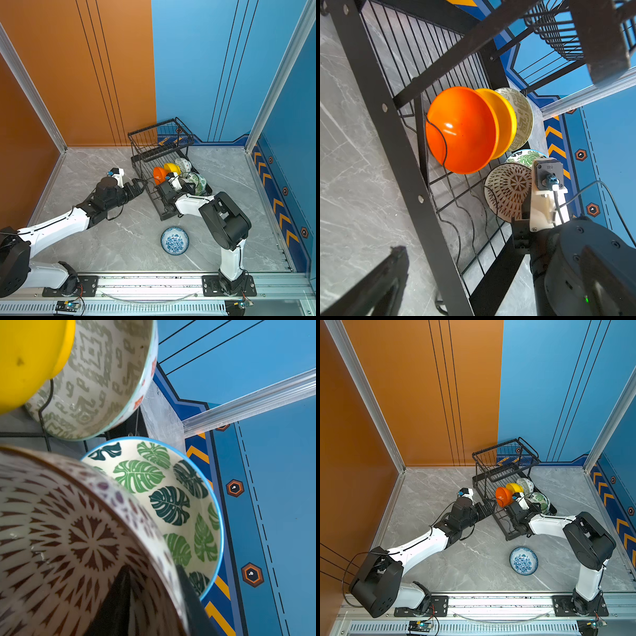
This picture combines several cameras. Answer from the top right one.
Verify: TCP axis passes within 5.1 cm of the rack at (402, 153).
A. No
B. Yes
A
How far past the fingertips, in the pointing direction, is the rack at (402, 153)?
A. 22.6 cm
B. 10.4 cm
B
